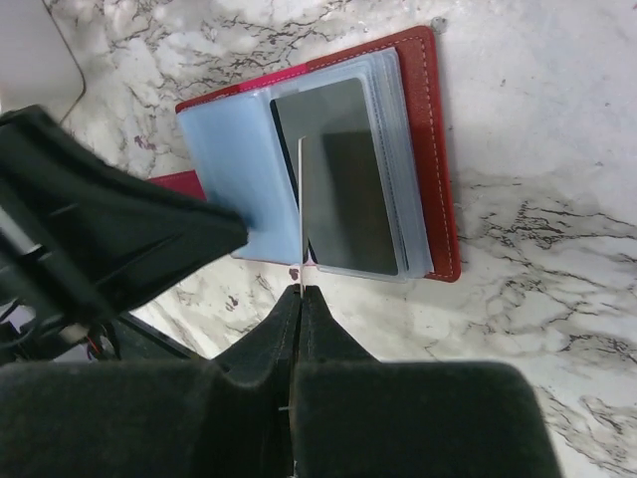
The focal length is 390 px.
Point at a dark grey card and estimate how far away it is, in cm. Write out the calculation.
Position in the image: (345, 211)
Opposite edges: (315, 89), (350, 269)
Size in the image = √((350 − 315)² + (269 − 89)²) = 183 px
Physical size ≈ 8.4 cm
Depth = focal length × physical size / size in the image = 390 × 8.4 / 183 = 17.9 cm
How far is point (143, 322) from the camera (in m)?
0.435
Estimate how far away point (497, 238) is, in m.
0.160
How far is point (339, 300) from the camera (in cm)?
23.1
